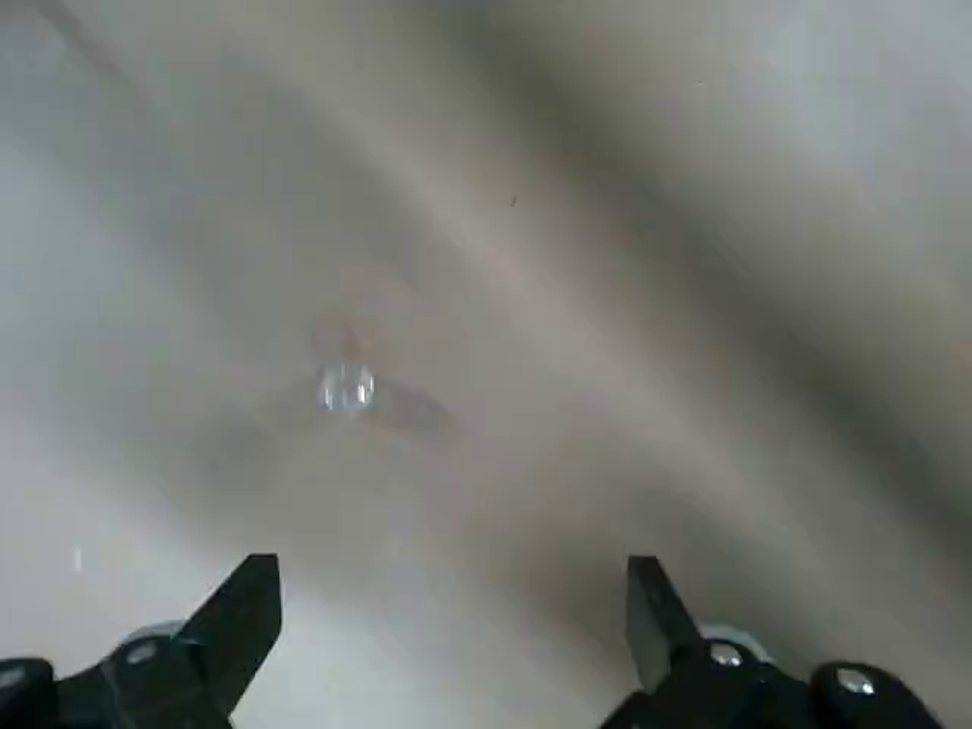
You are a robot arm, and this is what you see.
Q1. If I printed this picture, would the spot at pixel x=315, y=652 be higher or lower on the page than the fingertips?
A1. The spot at pixel x=315, y=652 is lower in the picture.

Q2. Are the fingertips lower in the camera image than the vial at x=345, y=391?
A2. Yes.

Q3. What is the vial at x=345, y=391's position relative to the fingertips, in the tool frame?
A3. Travel 8.3 centimetres to the left, 1.3 centimetres up and 20.7 centimetres forward.

